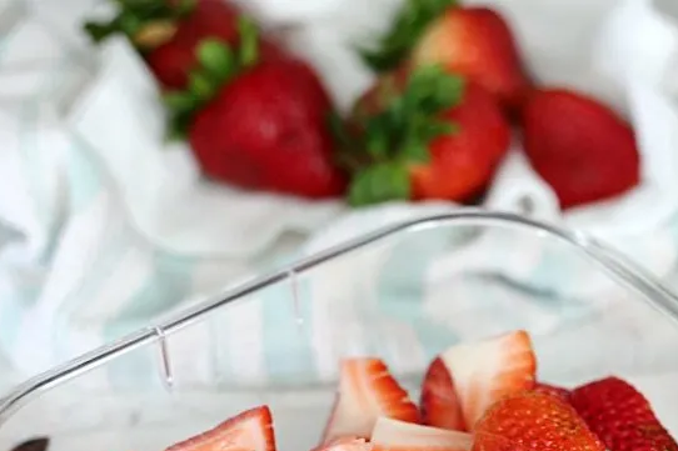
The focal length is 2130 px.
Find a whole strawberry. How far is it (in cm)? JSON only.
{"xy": [258, 120], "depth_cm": 55.3}
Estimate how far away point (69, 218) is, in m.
0.53
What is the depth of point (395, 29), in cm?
58.6
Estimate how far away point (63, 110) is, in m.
0.54
